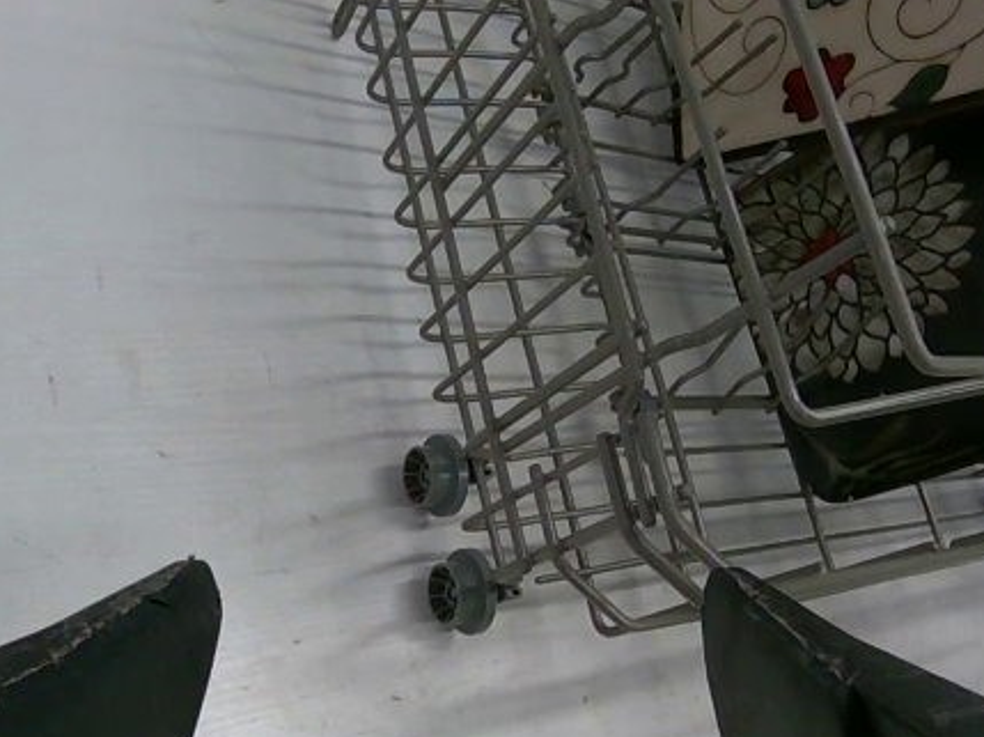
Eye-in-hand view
- sideways move to the dish rack at pixel (620, 382): 4.7 cm right.
- the dish rack at pixel (620, 382) camera depth: 28.6 cm.
